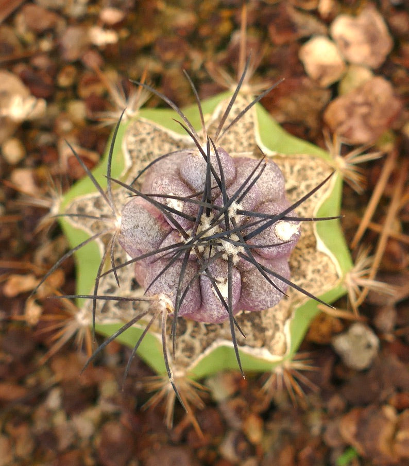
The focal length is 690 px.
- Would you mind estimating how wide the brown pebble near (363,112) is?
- 1.6 cm
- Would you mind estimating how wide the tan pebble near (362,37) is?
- 1.2 cm
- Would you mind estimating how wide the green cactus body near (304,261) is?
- 4.9 cm
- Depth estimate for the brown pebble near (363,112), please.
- 15.2 cm
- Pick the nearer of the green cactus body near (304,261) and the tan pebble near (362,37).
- The green cactus body
